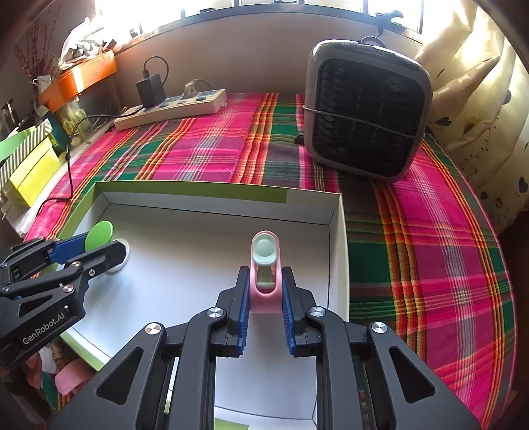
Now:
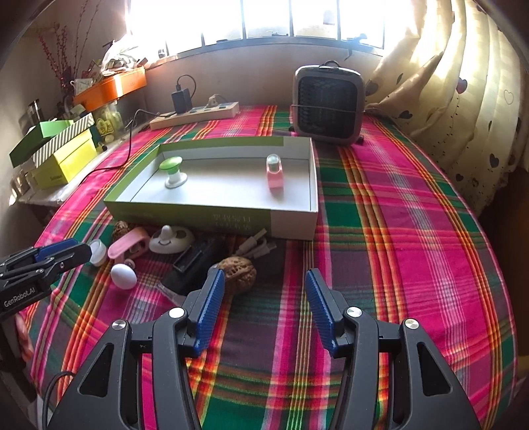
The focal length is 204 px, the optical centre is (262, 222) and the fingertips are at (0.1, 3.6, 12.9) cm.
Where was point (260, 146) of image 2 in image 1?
[245, 200]
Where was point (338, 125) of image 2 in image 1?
[380, 151]
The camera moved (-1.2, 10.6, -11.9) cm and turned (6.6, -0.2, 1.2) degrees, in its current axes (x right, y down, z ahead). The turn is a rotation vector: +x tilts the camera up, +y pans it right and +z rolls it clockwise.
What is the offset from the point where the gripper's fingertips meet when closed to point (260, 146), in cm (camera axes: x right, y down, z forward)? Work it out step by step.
Same point in image 1: (245, 200)
Lens distortion: small
Without the rotation = (245, 200) rotated by (-6.6, 0.2, -1.2) degrees = (246, 224)
Parallax in y = 224 - 146 = 78 px
Pixels from centre = 224 - 222 = 2 px
Depth = (focal length * move down - pixels from centre * move ahead) / parallax = (204 * 10.6 - 2 * (-11.9)) / 78 = (2162.4 - (-23.8)) / 78 = 2186.2 / 78 = 28.0 cm
Right of the camera ≈ -0.4 cm
Down from the camera ≈ -10.8 cm
Offset = (right, down, depth) - fingertips = (-0.4, -10.8, 28.0) - (0.1, 3.6, 12.9) = (-0.5, -14.4, 15.1) cm
Between the fingers? no
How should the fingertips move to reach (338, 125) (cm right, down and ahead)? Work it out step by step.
Same point in image 1: (380, 151)
Lens distortion: too large to triangulate
Depth by eye ≈ 28.0 cm
Right of the camera ≈ 11.9 cm
Down from the camera ≈ -15.3 cm
Offset = (right, down, depth) - fingertips = (11.9, -15.3, 28.0) - (0.1, 3.6, 12.9) = (11.8, -18.9, 15.1) cm
Between the fingers? no
